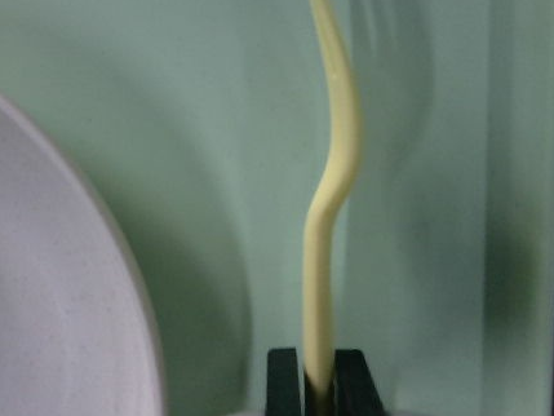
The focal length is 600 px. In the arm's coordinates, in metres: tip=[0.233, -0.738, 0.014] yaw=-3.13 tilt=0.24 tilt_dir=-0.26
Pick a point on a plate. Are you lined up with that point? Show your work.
Plate: at (41, 335)
Spot straight below the gripper: (319, 377)
Offset right in the image ≈ -0.085 m
Offset up in the image ≈ 0.008 m
Image right, in the arm's axes = (cos(yaw), sin(yaw)) = (cos(-3.13), sin(-3.13)) = (-1.000, -0.012)
Image up, in the arm's axes = (-sin(yaw), cos(yaw)) = (0.012, -1.000)
Move = offset right × image right + offset up × image up = -0.085 × (-1.000, -0.012) + 0.008 × (0.012, -1.000) = (0.085, -0.007) m
Goal = tip + move = (0.233, -0.738) + (0.085, -0.007) = (0.318, -0.745) m
Length of the move = √(0.085² + (-0.007)²) = 0.085 m
Lined up (within 0.02 m)? 0.085 ≥ 0.02, so no
